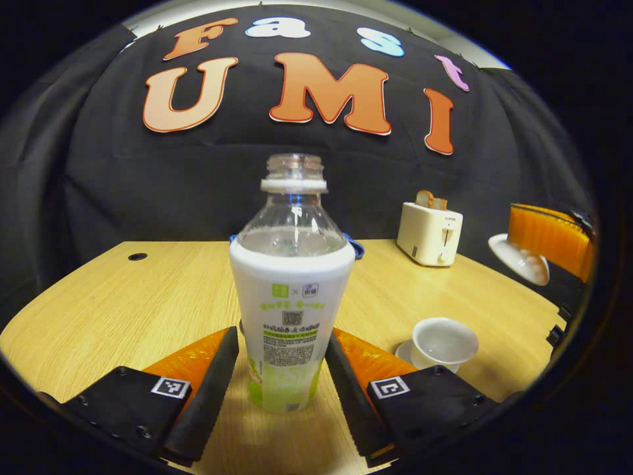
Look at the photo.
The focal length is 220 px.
Distance of the white toaster from the lens? [meters] Number only.
=> 0.465
Any idea how far point 100,190 is from point 421,225? [meters] Number only.
=> 0.927
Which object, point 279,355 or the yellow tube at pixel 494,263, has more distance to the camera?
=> No yellow tube in view.
Compute the depth of point 270,322 in camera coordinates. [meters] Number only.
=> 0.086
